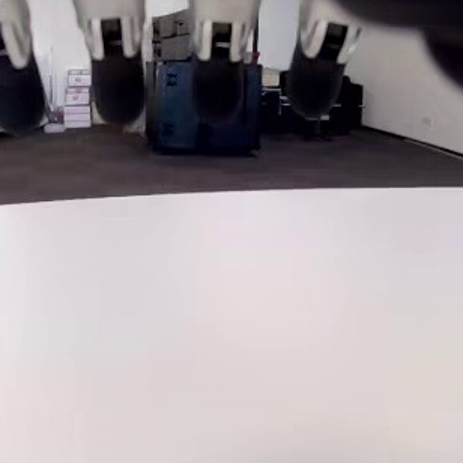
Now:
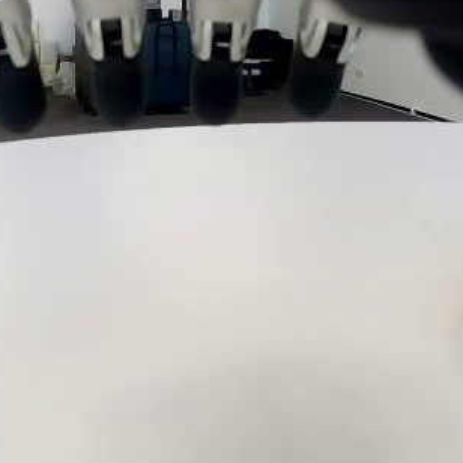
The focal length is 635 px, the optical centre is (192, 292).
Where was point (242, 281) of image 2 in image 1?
[293, 369]
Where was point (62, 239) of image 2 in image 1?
[125, 314]
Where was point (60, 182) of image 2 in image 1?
[126, 249]
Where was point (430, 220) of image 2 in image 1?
out of view
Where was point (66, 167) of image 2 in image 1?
[133, 232]
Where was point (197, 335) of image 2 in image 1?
[246, 425]
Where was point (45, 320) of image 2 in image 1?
[106, 401]
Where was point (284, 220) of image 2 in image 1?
[339, 302]
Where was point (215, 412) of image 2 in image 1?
out of view
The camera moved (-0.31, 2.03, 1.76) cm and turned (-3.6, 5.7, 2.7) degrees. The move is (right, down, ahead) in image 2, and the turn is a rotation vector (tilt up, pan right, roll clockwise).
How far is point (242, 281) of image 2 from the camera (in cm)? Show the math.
In image 1: (293, 369)
Lens distortion: small
With the camera's turn undone = (293, 369) rotated by (3.6, -5.7, -2.7) degrees = (231, 325)
Disparity in y = 325 - 281 = 44 px
Pixels from centre = 325 - 292 = 33 px
Depth = (focal length * move down - pixels from centre * move ahead) / disparity = (635 * 2.03 - 33 * 1.76) / 44 = (1289.05 - 58.08) / 44 = 1230.97 / 44 = 28.0 cm
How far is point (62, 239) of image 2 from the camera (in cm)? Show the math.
In image 1: (125, 314)
Lens distortion: small
With the camera's turn undone = (125, 314) rotated by (3.6, -5.7, -2.7) degrees = (60, 279)
Disparity in y = 279 - 239 = 40 px
Pixels from centre = 279 - 292 = -13 px
Depth = (focal length * move down - pixels from centre * move ahead) / disparity = (635 * 2.03 - (-13) * 1.76) / 40 = (1289.05 - (-22.88)) / 40 = 1311.93 / 40 = 32.8 cm
